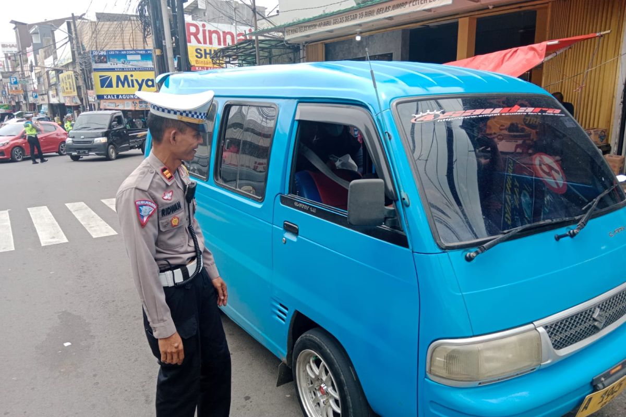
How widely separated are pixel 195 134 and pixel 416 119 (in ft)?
3.57

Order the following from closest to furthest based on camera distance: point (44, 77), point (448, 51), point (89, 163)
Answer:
point (448, 51) → point (89, 163) → point (44, 77)

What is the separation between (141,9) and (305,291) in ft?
47.1

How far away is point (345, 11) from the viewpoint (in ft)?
31.1

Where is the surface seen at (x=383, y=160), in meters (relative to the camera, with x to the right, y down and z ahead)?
(0.34, -0.23, 2.11)

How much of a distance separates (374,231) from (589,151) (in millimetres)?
1533

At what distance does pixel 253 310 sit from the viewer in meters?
3.19

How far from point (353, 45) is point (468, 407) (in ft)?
39.6

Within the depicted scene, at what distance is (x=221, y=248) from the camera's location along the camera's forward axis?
11.5 ft

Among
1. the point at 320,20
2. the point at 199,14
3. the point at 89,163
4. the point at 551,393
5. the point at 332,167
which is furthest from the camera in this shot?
the point at 199,14

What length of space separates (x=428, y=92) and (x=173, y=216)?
144 centimetres

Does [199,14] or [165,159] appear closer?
[165,159]

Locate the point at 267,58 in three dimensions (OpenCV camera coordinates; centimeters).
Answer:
(-151, -498, 1470)

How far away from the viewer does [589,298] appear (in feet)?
6.91

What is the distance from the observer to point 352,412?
231 centimetres

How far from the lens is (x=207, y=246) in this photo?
378 centimetres

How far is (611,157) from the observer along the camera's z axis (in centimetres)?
637

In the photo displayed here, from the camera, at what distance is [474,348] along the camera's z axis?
179cm

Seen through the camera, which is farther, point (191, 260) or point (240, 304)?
point (240, 304)

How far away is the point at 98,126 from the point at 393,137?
17997 mm

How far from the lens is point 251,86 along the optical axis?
3.17 metres

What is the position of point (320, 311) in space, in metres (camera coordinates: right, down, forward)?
(0.04, 0.57, 2.45)

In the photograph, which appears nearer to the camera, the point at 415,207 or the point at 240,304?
the point at 415,207
